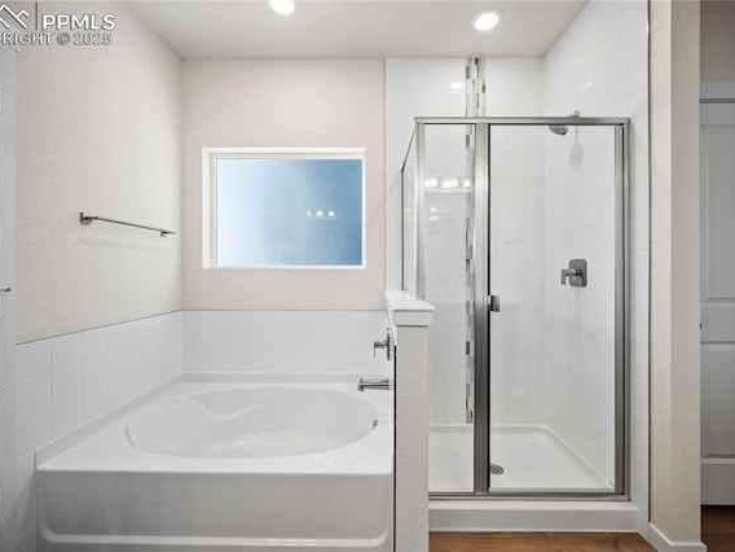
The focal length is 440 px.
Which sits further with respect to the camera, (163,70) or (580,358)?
(163,70)

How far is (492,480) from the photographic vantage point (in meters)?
2.06

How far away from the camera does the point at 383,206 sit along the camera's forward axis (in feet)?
9.47

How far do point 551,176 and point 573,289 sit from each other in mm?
581

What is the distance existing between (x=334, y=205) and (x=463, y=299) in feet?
4.24

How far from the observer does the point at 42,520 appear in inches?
64.0

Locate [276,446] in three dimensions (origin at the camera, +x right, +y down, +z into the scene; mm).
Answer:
(-539, 1007, 2590)

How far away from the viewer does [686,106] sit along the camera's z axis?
1.72m

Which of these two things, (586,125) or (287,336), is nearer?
(586,125)

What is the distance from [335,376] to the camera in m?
2.88

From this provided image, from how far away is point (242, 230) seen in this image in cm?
306

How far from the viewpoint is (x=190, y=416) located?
2520 mm

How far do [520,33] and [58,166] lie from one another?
2.52 meters

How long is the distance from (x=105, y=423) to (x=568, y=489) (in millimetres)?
2188

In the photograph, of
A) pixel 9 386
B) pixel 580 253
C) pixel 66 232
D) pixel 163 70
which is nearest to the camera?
pixel 9 386

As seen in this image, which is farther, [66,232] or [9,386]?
[66,232]

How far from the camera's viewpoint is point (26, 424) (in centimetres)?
160

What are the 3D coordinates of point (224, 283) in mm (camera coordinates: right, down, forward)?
(-956, 48, 2930)

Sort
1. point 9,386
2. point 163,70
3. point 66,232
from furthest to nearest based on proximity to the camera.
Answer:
point 163,70 → point 66,232 → point 9,386

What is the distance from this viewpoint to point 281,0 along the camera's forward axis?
2215 millimetres

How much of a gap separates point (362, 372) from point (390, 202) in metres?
1.13

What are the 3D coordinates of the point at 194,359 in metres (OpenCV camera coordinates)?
(-1.15, 0.56, 2.92)

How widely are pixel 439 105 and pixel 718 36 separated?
1.44 meters
